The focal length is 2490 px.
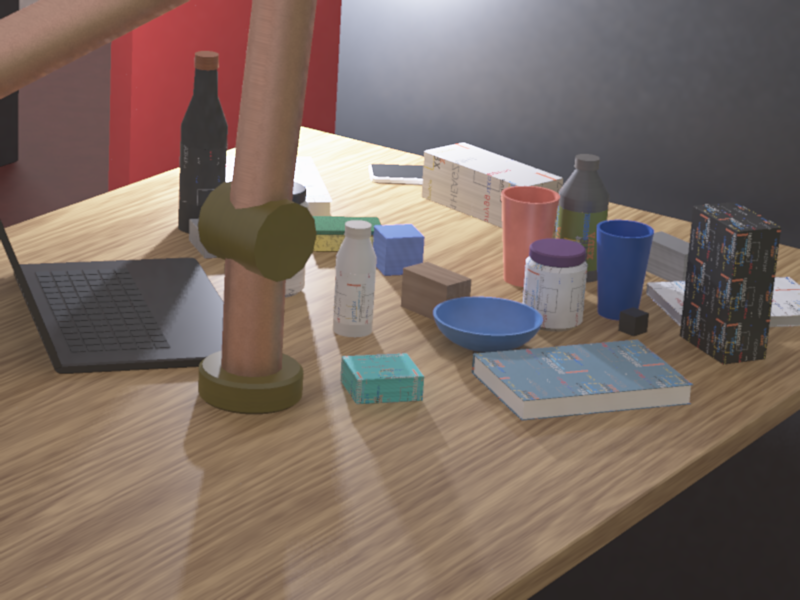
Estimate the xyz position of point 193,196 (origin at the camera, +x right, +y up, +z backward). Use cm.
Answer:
(-26.3, 13.2, -316.6)

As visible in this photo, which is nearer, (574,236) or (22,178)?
(574,236)

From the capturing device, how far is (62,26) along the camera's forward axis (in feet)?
7.65

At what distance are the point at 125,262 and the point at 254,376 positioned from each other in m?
0.44

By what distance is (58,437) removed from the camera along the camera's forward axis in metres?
2.55

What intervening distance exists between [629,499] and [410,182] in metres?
1.04

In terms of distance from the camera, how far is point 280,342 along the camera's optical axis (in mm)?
2656

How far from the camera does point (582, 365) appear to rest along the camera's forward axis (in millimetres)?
2767

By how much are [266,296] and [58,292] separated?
0.40 meters

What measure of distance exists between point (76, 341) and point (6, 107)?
9.843 feet

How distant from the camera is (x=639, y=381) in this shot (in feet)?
8.96

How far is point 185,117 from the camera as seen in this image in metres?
3.15

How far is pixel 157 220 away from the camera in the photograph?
322.8 cm

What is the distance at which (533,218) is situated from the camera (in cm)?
303.1

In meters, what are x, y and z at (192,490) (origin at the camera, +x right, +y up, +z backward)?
(-0.205, -0.188, -2.451)

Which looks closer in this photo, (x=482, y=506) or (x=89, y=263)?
(x=482, y=506)

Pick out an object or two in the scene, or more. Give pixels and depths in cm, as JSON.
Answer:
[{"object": "bottle", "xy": [201, 141], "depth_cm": 314.0}, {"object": "box", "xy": [729, 282], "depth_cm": 282.9}]

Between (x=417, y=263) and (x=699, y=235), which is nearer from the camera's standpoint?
(x=699, y=235)
